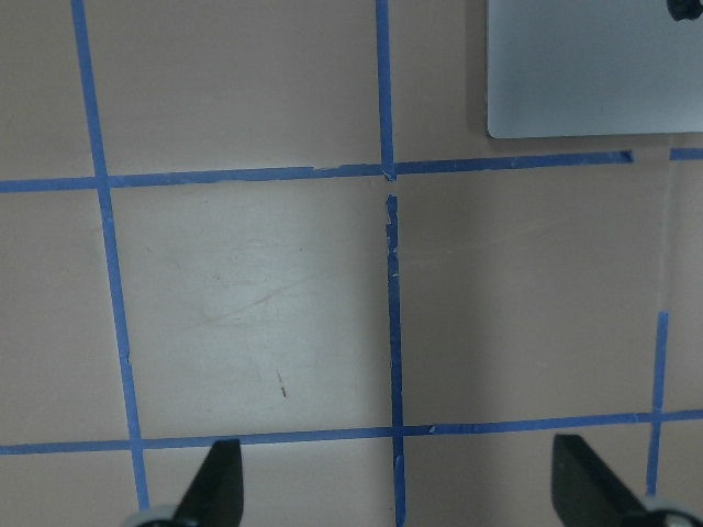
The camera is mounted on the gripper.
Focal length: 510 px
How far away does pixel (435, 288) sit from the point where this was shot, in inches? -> Looks like 17.6in.
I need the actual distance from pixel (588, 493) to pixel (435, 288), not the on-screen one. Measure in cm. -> Looks like 32.8cm.
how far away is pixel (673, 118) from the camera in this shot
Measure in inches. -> Maybe 16.4in.
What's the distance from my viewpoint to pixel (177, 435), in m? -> Looks like 0.471m.
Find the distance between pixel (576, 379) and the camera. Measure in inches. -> It's about 18.3in away.
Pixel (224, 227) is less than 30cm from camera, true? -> No.
